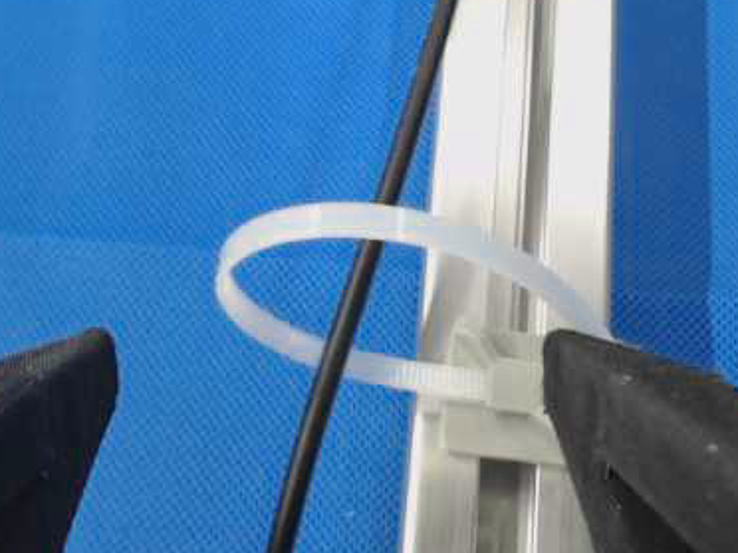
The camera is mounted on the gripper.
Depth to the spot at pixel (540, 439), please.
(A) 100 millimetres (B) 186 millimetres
(B)
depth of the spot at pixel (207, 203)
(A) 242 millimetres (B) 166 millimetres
(A)
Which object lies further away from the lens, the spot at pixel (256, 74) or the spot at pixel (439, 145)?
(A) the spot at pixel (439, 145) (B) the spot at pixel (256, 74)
(B)
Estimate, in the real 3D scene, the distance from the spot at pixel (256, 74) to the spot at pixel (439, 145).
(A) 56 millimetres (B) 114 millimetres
(A)
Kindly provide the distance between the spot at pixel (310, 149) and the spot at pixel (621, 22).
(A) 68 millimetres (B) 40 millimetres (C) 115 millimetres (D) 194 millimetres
(A)
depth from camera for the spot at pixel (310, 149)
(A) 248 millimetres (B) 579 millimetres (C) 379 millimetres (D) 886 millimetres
(A)
